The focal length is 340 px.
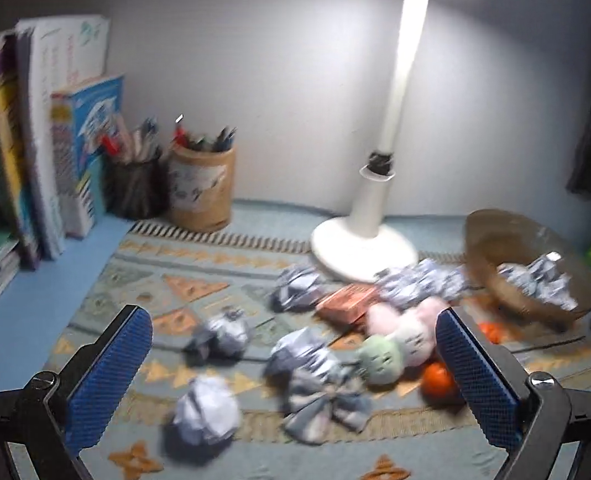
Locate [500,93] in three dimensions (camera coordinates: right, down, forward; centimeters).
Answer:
(35.1, -23.9, 46.1)

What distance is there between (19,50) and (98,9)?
0.21m

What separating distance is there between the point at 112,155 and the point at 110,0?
0.25 meters

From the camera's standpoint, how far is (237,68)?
17.45 inches

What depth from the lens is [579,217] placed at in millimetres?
598

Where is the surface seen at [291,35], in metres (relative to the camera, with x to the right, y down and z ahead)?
(-0.005, -0.288, 0.420)

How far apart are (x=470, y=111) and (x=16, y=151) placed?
649mm

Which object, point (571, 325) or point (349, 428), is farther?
point (571, 325)

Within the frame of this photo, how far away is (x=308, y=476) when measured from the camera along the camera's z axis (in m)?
0.23

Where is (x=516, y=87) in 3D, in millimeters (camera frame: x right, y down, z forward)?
(386, -253, 452)

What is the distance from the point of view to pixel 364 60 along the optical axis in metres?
0.44

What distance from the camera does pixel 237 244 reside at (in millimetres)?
479

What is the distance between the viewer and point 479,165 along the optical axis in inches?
21.01

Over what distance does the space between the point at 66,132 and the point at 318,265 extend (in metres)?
0.37

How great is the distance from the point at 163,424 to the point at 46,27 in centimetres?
42.0

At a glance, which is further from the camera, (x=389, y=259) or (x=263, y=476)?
(x=389, y=259)

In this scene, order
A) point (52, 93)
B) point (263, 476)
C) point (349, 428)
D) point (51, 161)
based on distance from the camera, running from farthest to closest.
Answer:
point (51, 161) > point (52, 93) > point (349, 428) > point (263, 476)

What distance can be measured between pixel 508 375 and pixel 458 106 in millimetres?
521

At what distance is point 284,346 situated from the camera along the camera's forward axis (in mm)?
289

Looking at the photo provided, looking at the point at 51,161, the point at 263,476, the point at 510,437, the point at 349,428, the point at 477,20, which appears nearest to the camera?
the point at 510,437

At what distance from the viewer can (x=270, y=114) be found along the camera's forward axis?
0.48 m

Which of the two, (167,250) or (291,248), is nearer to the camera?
(167,250)

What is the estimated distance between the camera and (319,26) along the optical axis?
1.353 ft
